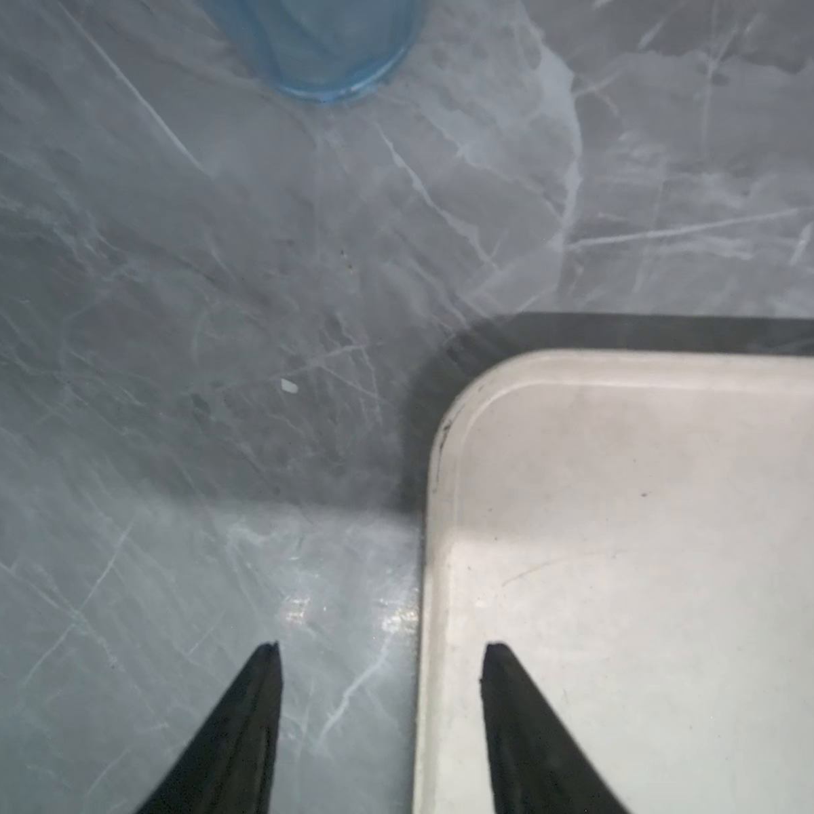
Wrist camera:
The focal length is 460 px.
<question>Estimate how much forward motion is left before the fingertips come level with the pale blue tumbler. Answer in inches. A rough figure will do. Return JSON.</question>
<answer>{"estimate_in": 4}</answer>
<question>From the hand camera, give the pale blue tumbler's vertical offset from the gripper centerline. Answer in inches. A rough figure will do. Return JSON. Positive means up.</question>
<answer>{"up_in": 5}</answer>
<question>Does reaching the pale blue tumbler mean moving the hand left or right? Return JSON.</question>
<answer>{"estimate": "left"}</answer>
